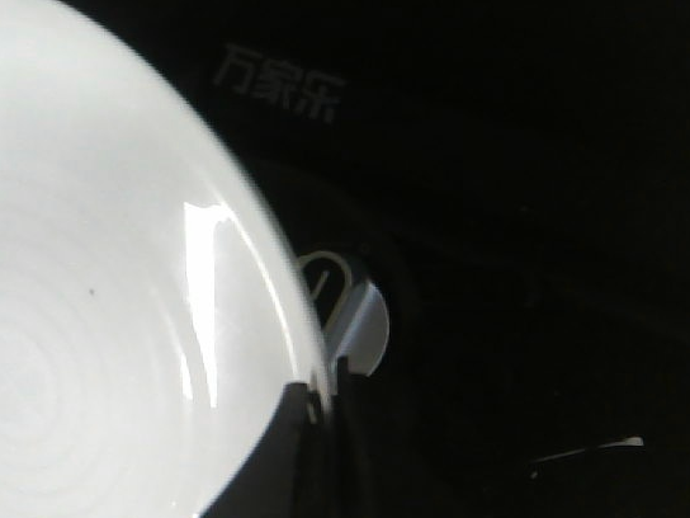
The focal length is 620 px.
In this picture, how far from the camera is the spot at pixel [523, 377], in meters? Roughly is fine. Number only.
0.19
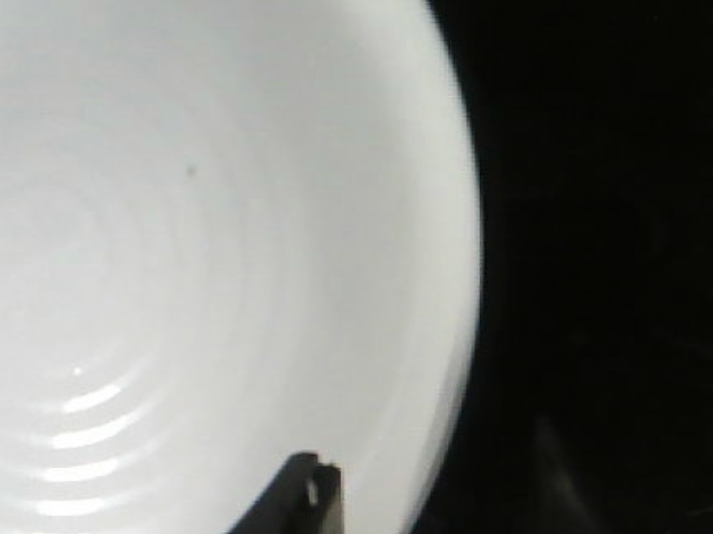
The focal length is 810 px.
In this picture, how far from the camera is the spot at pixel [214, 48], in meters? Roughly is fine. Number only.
0.15
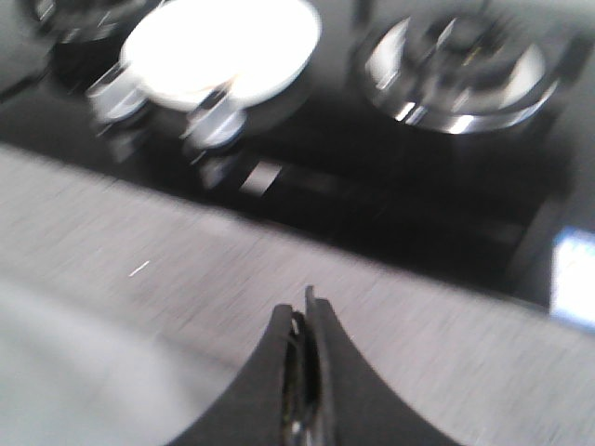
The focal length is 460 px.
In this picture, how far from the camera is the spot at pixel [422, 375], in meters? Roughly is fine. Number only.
0.26
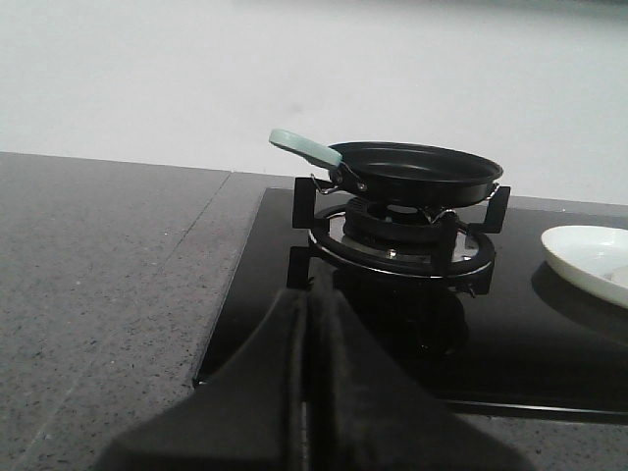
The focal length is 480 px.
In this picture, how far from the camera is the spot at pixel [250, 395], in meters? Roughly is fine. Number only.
0.07
